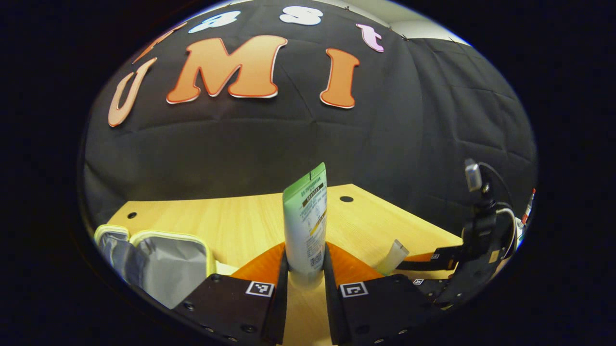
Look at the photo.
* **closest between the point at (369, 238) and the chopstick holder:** no chopstick holder in this image
* **wooden table pixel:** (231, 216)
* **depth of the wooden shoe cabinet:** no wooden shoe cabinet in this image
* **green-and-white tube (x, y):** (305, 221)
